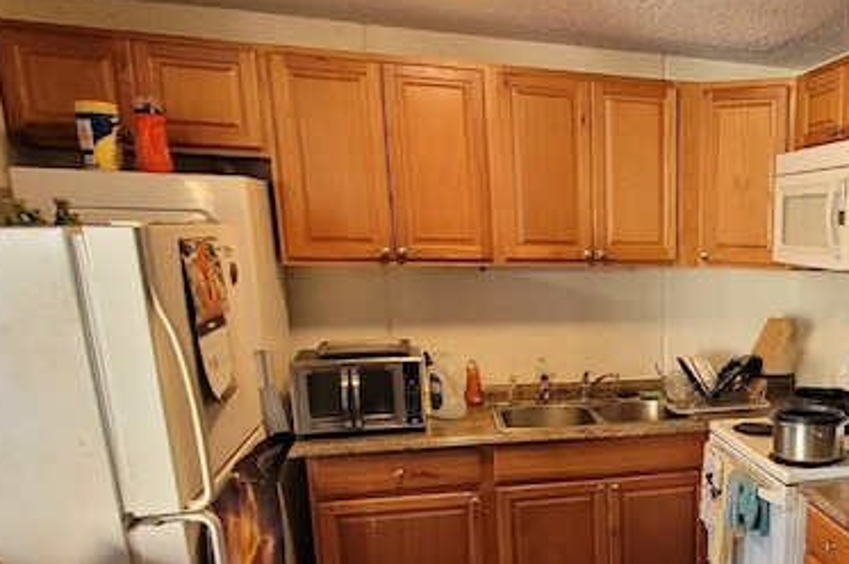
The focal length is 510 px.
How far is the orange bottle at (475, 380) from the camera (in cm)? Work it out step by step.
Edges: (473, 360), (473, 407)
Real size: about 21.9 cm
Apparent size = 407 - 360 = 47 px
Depth = focal length * real size / apparent size = 510 * 21.9 / 47 = 237.6 cm
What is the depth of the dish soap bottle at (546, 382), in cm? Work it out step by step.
Edges: (543, 357), (545, 402)
Real size: about 21.7 cm
Apparent size = sqrt((545 - 543)^2 + (402 - 357)^2) = 45 px
Depth = focal length * real size / apparent size = 510 * 21.7 / 45 = 245.9 cm
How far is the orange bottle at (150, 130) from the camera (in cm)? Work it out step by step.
Edges: (147, 96), (154, 172)
Real size: about 25.1 cm
Apparent size = sqrt((154 - 147)^2 + (172 - 96)^2) = 76 px
Depth = focal length * real size / apparent size = 510 * 25.1 / 76 = 168.4 cm
